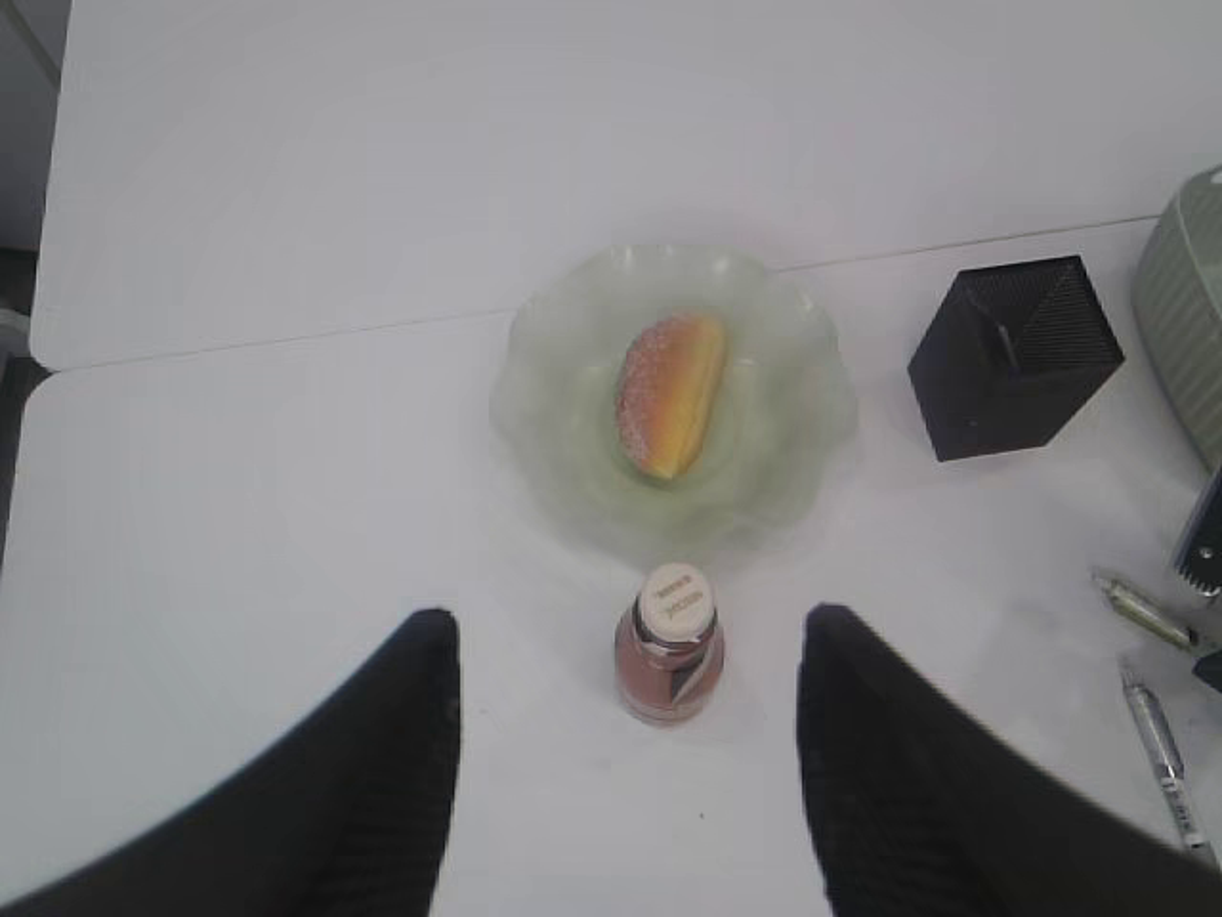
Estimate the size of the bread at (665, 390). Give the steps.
Physical size: about 10.4 cm
Edges: (644, 472), (686, 316)
Size in pixels = sqrt((686 - 644)^2 + (472 - 316)^2) = 162 px
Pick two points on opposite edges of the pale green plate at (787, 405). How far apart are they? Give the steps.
Physical size: about 21.3 cm
Edges: (532, 484), (823, 312)
Size in pixels = sqrt((823 - 532)^2 + (484 - 312)^2) = 338 px
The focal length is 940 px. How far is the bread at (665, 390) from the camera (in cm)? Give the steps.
Depth = focal length * physical size / size in pixels = 940 * 10.4 / 162 = 60.3 cm
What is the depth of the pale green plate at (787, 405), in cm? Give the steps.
Depth = focal length * physical size / size in pixels = 940 * 21.3 / 338 = 59.2 cm
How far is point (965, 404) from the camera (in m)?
0.547
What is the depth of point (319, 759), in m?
0.083
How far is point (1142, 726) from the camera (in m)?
0.521
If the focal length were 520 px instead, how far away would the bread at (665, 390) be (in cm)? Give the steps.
Depth = focal length * physical size / size in pixels = 520 * 10.4 / 162 = 33.4 cm
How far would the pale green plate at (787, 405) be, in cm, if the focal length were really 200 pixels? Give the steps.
Depth = focal length * physical size / size in pixels = 200 * 21.3 / 338 = 12.6 cm
